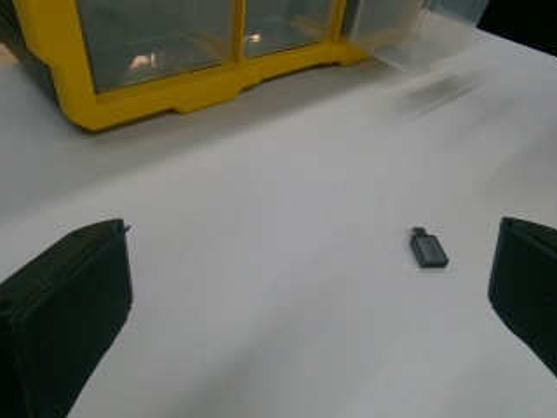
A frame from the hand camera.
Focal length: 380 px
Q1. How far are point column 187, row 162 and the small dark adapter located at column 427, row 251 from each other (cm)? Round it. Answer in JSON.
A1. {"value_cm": 15}

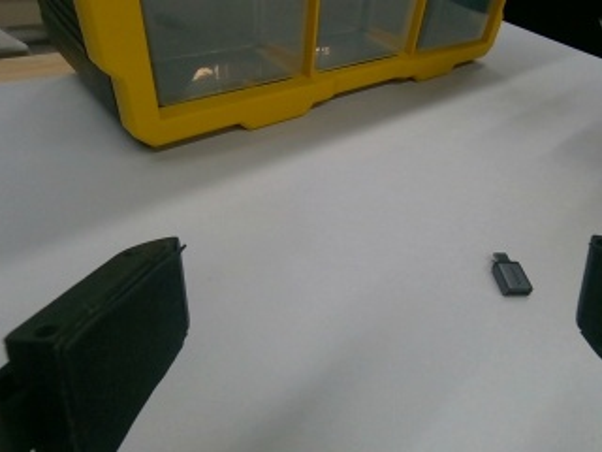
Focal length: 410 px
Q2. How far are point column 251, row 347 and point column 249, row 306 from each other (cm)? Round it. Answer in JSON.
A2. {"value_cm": 2}

